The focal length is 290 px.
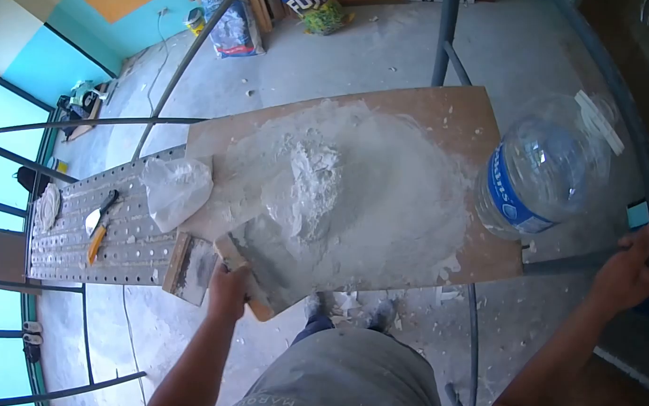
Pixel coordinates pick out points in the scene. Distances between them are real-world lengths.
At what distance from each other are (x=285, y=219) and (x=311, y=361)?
1.010 feet

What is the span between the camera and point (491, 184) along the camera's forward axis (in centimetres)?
41.0

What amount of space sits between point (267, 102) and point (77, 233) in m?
1.34

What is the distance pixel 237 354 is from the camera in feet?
4.47

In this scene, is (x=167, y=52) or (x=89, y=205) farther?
(x=167, y=52)

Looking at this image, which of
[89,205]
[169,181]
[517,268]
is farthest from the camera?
[89,205]

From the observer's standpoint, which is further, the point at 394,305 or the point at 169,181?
the point at 394,305

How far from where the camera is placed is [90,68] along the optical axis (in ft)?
5.93

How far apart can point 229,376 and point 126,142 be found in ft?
6.12

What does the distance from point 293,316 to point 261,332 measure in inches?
8.09

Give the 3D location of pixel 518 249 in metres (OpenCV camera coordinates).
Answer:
(0.397, 0.088, 0.484)

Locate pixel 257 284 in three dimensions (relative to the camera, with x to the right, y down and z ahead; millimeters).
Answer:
(-125, 154, 523)

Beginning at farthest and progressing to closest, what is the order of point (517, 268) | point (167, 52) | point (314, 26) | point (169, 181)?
point (167, 52), point (314, 26), point (169, 181), point (517, 268)

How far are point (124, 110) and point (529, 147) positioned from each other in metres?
2.68

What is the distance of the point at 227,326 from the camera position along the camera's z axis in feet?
1.40

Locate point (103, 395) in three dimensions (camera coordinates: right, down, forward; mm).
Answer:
(-1671, 1516, 1373)

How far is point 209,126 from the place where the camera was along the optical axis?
69.1 centimetres

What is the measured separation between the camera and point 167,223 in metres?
0.60

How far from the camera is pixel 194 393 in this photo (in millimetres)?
346

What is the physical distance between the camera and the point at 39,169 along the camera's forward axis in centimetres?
88.6

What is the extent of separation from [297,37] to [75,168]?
7.372 ft

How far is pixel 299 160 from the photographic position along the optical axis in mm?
604

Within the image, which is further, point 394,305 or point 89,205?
point 394,305
